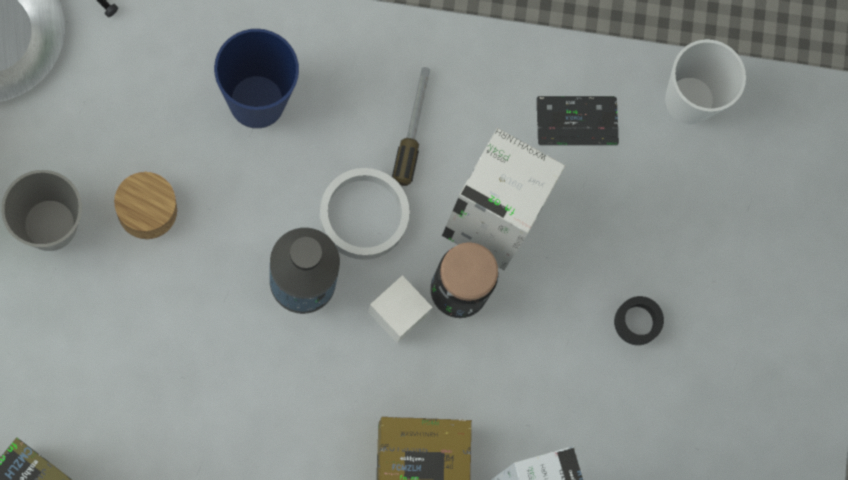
- Report the point-to-point distance between the cylinder at [145, 205] and the point at [475, 267]. Report lengths in meters. No need to be exact. Answer in JSON.
- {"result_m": 0.3}
- In this image, is the cylinder at [145, 205] over 3 meters away from the camera? Answer in JSON.
- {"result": false}
- Give the depth of the card at [577, 121] relative to the camera. Report lengths in meters. No need to be exact. Answer in JSON.
- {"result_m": 2.0}
- Quick one: depth of the box at [503, 197]? Report lengths in meters. No need to be exact. Answer in JSON.
- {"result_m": 1.8}
